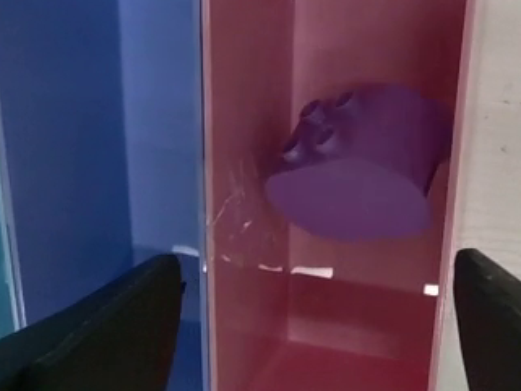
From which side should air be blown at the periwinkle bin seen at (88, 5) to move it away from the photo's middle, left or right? right
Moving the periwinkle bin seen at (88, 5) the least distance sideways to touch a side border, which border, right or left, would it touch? left
